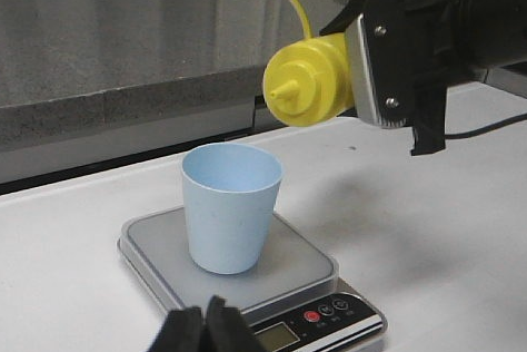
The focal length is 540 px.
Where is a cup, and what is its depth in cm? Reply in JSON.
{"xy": [229, 178], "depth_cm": 44.4}
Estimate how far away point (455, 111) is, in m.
0.836
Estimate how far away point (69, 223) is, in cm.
54.3
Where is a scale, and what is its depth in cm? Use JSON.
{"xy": [314, 323], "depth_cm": 40.9}
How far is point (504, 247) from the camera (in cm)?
53.8
